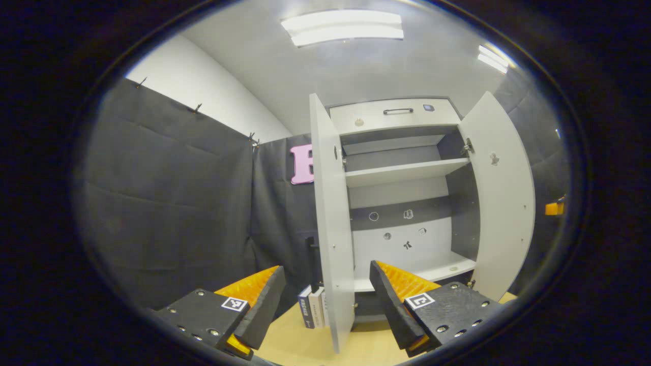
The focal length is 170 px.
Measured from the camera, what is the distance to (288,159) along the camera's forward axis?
3.341 feet

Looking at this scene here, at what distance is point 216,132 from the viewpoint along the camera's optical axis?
1.063 metres

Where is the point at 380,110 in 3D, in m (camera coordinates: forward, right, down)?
(0.495, 0.196, -0.300)

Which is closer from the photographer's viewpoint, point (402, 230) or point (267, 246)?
point (402, 230)

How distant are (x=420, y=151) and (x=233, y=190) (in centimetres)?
121.6

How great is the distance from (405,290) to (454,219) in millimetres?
713

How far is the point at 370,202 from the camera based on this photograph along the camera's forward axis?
0.690 m

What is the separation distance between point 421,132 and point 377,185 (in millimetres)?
326

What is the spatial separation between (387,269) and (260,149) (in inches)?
47.20

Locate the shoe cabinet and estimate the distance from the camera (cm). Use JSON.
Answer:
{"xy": [402, 172], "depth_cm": 52.0}

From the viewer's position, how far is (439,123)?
0.427 m

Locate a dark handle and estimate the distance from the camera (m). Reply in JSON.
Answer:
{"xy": [398, 110], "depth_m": 0.477}

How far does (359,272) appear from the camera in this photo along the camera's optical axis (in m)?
0.622

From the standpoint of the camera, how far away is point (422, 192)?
648 millimetres

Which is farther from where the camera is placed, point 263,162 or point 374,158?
point 263,162

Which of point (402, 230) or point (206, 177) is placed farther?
point (206, 177)

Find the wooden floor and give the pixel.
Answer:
(304, 340)

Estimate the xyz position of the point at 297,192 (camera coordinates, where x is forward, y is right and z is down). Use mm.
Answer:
(959, -164, 55)

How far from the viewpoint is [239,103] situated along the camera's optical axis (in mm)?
1673

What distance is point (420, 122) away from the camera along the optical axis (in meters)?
0.448
